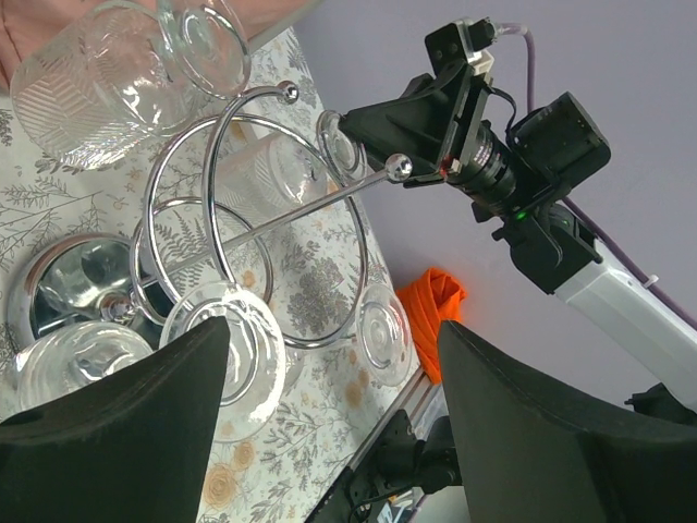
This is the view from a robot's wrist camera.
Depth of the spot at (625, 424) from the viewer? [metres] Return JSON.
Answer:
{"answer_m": 0.067}
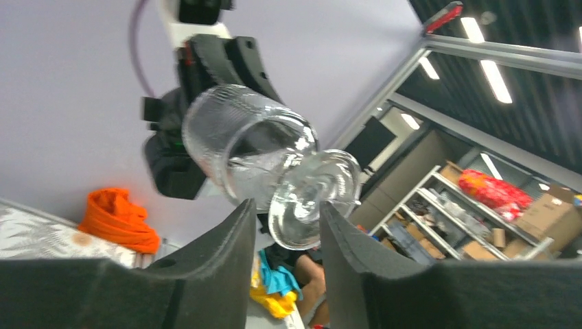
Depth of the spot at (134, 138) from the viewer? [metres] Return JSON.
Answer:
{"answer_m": 0.709}
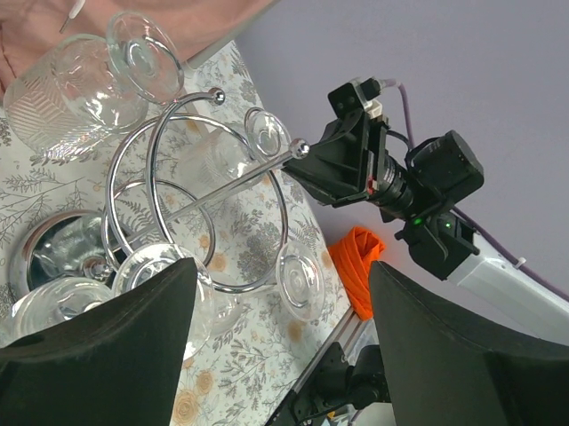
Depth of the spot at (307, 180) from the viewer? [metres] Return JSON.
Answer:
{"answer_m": 0.385}
